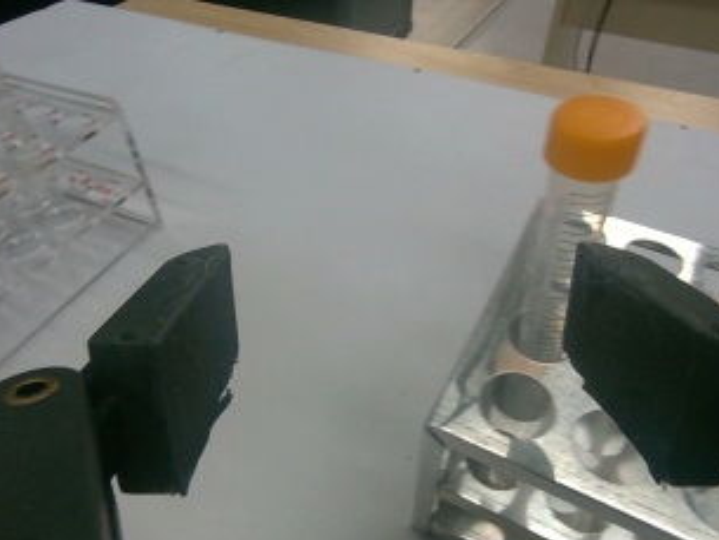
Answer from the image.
How wide do my fingers need to spread to hold the orange cap @ (599,123) (centimetres)? No need to be exact.
=> 2 cm
How far away does the orange cap @ (599,123) sit from the point where this was shot (centimetres)? No need to be exact.
=> 11 cm
